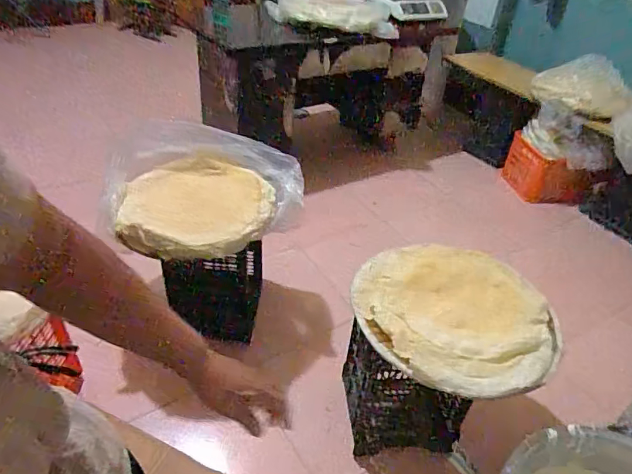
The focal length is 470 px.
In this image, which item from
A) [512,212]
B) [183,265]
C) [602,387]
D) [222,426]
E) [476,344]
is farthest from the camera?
[512,212]

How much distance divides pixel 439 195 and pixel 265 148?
1.004 metres

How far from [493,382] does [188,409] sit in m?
0.927

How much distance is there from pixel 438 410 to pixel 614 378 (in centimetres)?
71.3

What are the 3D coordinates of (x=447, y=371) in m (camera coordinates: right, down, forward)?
(0.307, 0.314, 1.091)

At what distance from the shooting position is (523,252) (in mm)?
2044

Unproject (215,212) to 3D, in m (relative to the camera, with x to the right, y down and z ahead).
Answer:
(-0.311, -0.075, 1.441)

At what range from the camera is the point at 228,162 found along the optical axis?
1.589m

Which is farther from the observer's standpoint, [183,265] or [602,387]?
[602,387]

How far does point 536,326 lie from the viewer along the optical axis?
126.5cm

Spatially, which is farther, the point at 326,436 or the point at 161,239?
the point at 326,436

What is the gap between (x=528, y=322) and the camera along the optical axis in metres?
1.279

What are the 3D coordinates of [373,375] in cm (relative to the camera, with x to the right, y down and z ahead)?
(18.3, 44.1, 148.8)

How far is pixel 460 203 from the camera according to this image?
2.184m

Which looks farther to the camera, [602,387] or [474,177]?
[474,177]

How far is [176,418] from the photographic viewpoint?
144.9 cm

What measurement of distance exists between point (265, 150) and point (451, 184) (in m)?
1.010

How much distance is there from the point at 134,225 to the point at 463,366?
929 mm

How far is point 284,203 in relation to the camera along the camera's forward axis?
1.529 meters

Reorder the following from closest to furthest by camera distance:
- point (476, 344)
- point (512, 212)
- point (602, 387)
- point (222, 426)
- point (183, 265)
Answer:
1. point (476, 344)
2. point (183, 265)
3. point (222, 426)
4. point (602, 387)
5. point (512, 212)

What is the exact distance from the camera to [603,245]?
72.95 inches

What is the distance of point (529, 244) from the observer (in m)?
2.027

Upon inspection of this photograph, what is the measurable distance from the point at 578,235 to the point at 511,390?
111.9cm
